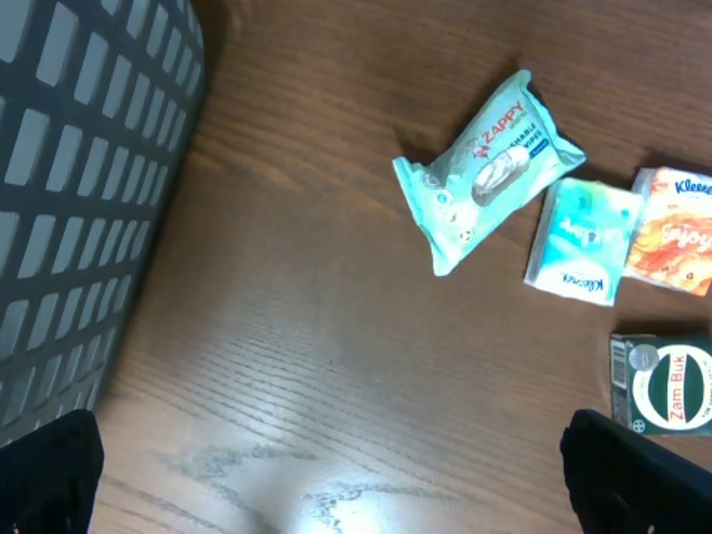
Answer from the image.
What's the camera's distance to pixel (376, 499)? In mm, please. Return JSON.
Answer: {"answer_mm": 350}
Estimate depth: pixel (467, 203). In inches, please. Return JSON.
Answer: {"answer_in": 12.0}
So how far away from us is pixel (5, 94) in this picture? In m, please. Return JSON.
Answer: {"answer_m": 0.140}
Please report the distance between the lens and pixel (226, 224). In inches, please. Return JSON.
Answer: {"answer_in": 13.6}
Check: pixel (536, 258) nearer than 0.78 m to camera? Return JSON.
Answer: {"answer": true}
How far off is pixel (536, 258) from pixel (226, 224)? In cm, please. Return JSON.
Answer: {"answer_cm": 21.4}
